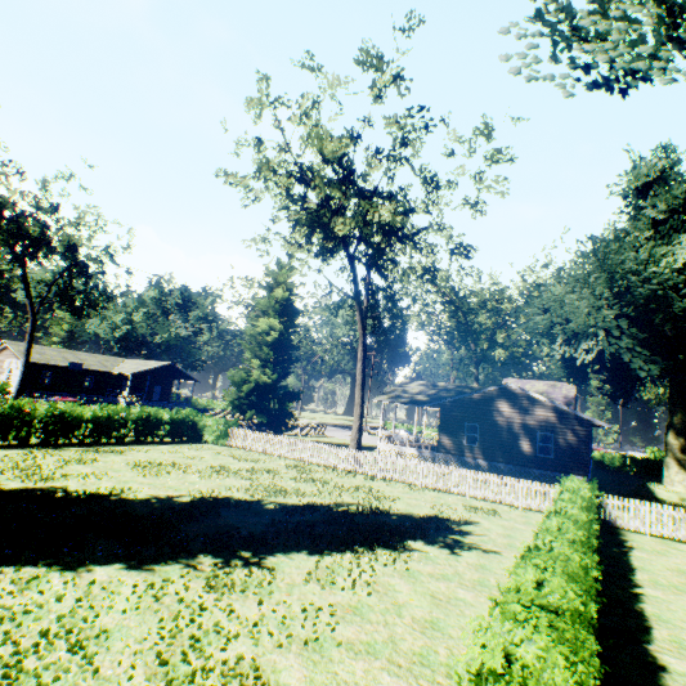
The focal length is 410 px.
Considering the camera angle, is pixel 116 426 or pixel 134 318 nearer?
pixel 116 426

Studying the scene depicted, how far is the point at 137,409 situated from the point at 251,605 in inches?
918

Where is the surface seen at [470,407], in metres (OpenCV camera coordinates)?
(9.60, 4.78, 30.32)

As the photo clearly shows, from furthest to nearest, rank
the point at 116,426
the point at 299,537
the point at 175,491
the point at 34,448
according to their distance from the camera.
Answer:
the point at 116,426 > the point at 34,448 > the point at 175,491 > the point at 299,537

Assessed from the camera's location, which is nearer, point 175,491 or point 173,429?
point 175,491

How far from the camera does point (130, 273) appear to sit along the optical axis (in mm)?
47931

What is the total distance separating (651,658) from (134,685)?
28.8 feet

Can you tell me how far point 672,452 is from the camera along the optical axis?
3022 cm

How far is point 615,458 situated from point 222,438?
4230 cm

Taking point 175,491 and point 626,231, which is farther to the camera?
point 626,231

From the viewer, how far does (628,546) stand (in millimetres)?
14796

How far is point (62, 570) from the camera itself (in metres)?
8.80

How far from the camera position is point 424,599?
9074 millimetres

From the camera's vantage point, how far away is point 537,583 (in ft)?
20.3

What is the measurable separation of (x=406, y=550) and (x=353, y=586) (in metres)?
3.32

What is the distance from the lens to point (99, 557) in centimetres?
968

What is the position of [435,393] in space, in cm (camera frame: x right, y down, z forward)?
(790, 419, 3431)

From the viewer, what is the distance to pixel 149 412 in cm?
2748

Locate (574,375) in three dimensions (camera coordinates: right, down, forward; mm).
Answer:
(21928, 3016, 37527)

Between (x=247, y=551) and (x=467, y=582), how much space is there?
5579 mm

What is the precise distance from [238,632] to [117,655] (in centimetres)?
175

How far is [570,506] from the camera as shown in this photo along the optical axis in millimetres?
11903

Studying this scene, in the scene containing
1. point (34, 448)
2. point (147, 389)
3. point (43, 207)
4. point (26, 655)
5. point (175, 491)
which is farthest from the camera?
point (147, 389)
